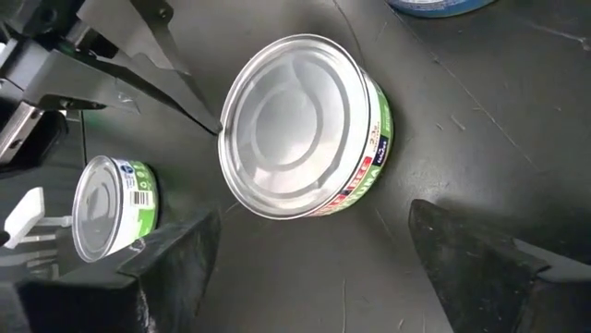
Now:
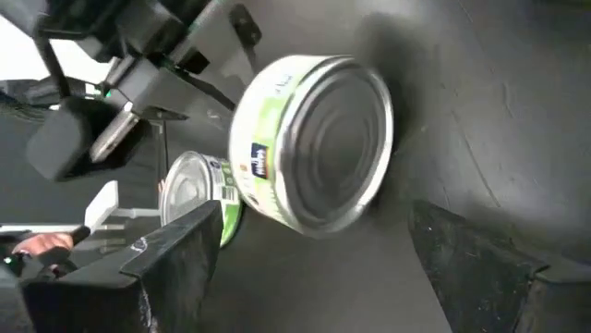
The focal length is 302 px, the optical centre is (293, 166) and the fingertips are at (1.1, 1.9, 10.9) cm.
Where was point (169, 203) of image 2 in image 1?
[81, 212]
